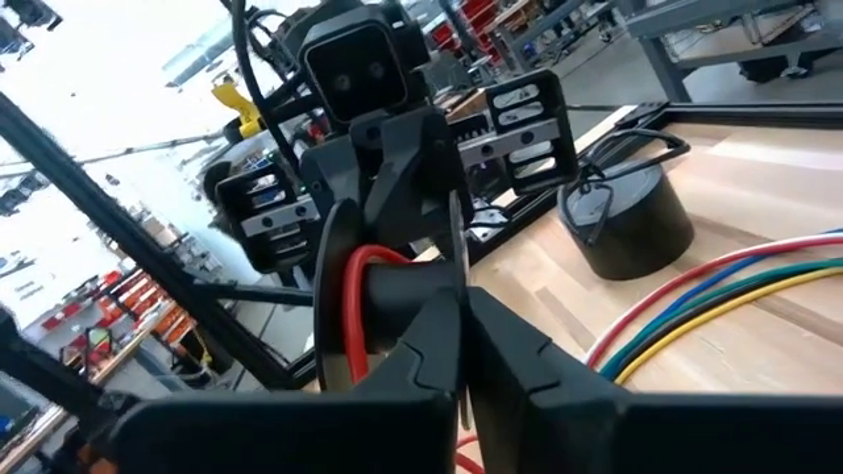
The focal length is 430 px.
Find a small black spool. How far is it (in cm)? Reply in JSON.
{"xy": [642, 238], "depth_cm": 38.6}
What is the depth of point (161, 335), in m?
3.566
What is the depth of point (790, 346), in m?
0.271
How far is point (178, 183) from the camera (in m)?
4.762
